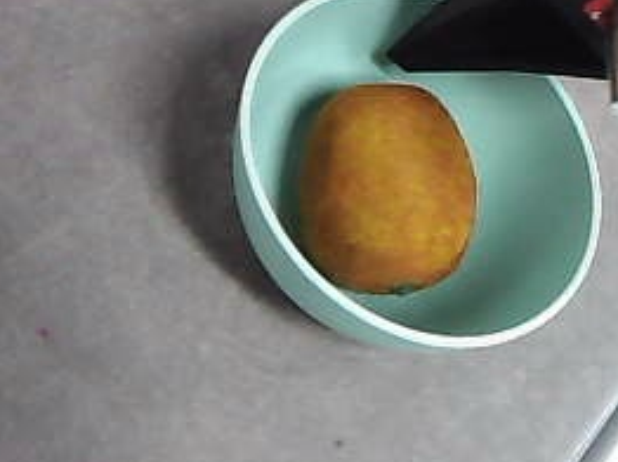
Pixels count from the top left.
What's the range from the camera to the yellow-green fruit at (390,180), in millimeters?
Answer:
325 mm
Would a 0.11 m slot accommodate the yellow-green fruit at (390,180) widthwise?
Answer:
yep
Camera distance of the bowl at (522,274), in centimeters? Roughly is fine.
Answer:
35 cm
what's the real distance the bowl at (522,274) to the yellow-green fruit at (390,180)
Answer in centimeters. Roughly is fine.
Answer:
6 cm
